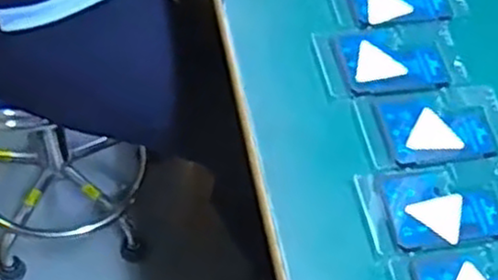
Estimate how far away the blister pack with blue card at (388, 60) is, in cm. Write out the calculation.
Opposite edges: (336, 67), (444, 59)
Physical size ≈ 9.4 cm
Size in pixels = √((444 − 336)² + (67 − 59)²) = 108 px
Focal length ≈ 720 px
Depth = focal length × physical size / size in pixels = 720 × 9.4 / 108 = 62.7 cm
